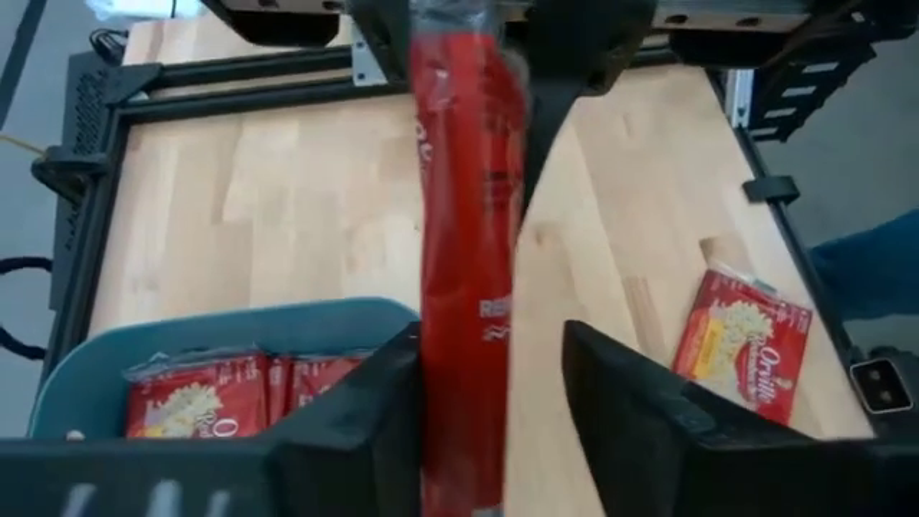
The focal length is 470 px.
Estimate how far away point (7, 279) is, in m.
1.300
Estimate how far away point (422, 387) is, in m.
0.075
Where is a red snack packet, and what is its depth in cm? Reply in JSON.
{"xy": [744, 335], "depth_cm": 43.3}
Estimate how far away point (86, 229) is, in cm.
48.6
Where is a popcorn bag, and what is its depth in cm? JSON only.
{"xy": [470, 95], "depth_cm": 7.5}
